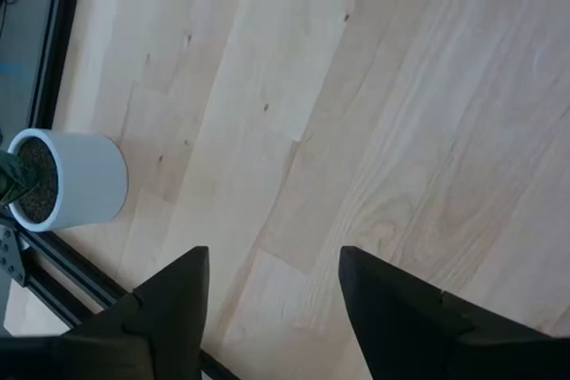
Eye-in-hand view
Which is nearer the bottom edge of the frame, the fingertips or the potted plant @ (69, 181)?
The fingertips are nearer the bottom of the frame than the potted plant @ (69, 181).
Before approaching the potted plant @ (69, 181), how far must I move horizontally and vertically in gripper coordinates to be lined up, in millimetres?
You'd move 164mm to the left and 33mm down.
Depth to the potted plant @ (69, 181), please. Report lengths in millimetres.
Roughly 312mm from the viewpoint.
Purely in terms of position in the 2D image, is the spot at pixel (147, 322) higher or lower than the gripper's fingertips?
The spot at pixel (147, 322) is lower in the 2D image.
